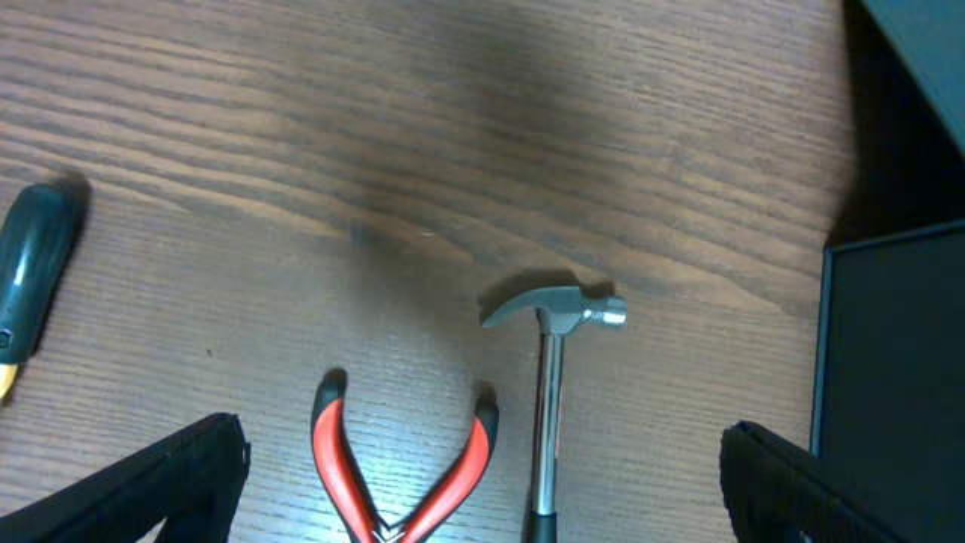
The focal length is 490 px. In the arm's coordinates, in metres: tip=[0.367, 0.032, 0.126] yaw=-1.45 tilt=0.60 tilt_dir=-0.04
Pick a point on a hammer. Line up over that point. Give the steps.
Hammer: pixel (567, 309)
Spot straight below the gripper: (451, 383)
Error right in the image ≈ 0.052 m
Error up in the image ≈ 0.034 m
Image right, in the arm's axes = (cos(yaw), sin(yaw)) = (cos(-1.45), sin(-1.45)) = (0.121, -0.993)
Image up, in the arm's axes = (-sin(yaw), cos(yaw)) = (0.993, 0.121)
Move = error right × image right + error up × image up = 0.052 × (0.121, -0.993) + 0.034 × (0.993, 0.121) = (0.040, -0.048) m
New position = tip + move = (0.367, 0.032) + (0.040, -0.048) = (0.407, -0.016) m
Length of the move = √(0.040² + (-0.048)²) = 0.062 m
Lined up already (within 0.02 m)? 0.062 ≥ 0.02, so no
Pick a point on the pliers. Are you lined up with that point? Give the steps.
Pliers: pixel (343, 483)
Spot straight below the gripper: (451, 383)
Error right in the image ≈ -0.046 m
Error up in the image ≈ -0.042 m
Image right, in the arm's axes = (cos(yaw), sin(yaw)) = (cos(-1.45), sin(-1.45)) = (0.121, -0.993)
Image up, in the arm's axes = (-sin(yaw), cos(yaw)) = (0.993, 0.121)
Move = error right × image right + error up × image up = -0.046 × (0.121, -0.993) + (-0.042) × (0.993, 0.121) = (-0.047, 0.041) m
New position = tip + move = (0.367, 0.032) + (-0.047, 0.041) = (0.320, 0.073) m
Length of the move = √((-0.047)² + 0.041²) = 0.062 m
Lined up (within 0.02 m)? 0.062 ≥ 0.02, so no
